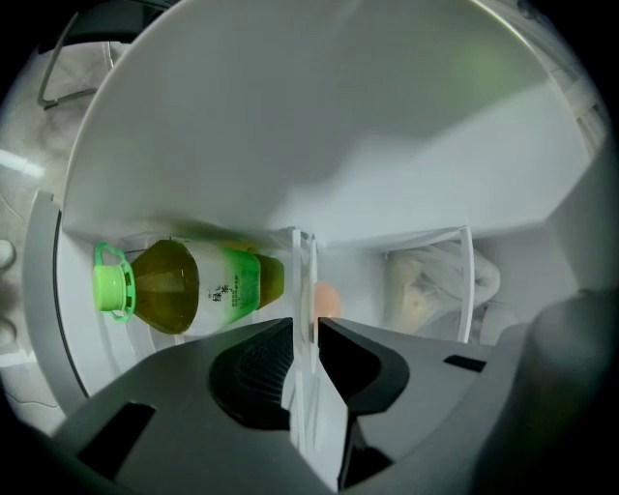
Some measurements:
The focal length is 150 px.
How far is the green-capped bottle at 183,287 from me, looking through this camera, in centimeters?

9.1 centimeters.

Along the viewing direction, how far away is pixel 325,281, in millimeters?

409 millimeters.

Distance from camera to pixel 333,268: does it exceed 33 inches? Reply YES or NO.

NO.

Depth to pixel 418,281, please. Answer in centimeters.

27.4 centimeters.

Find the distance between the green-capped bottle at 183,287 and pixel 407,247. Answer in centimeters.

36.2 centimeters.

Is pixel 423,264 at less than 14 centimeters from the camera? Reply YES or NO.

NO.

